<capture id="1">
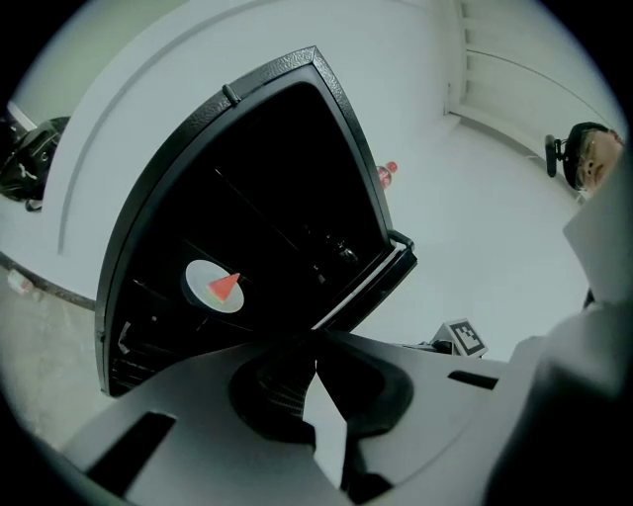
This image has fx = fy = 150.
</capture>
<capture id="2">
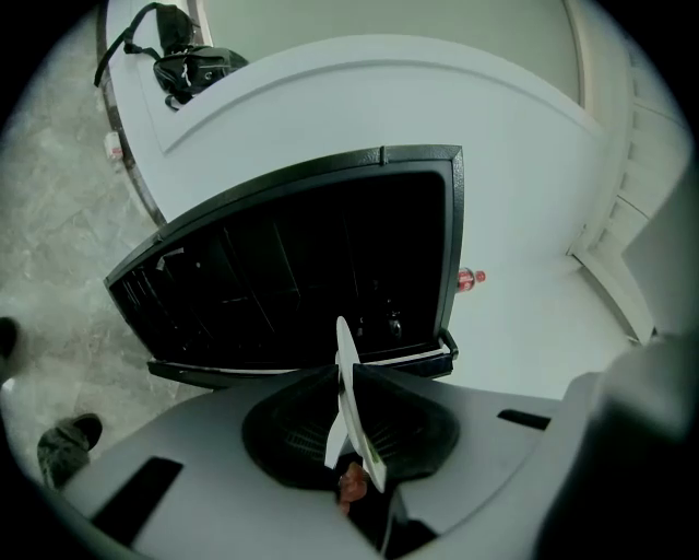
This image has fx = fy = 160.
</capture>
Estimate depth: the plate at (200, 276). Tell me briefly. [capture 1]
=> Somewhere near 0.272 metres.
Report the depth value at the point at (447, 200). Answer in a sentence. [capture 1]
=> It's about 0.568 metres away.
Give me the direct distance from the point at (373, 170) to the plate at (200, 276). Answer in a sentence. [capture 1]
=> That's roughly 0.382 metres.
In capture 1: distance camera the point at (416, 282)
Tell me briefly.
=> Looks like 0.547 metres.
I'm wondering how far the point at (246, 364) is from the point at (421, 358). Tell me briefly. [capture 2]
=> About 0.414 metres apart.
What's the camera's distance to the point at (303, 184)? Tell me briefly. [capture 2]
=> Roughly 0.182 metres.
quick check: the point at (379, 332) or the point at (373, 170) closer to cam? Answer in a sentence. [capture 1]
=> The nearer one is the point at (373, 170).
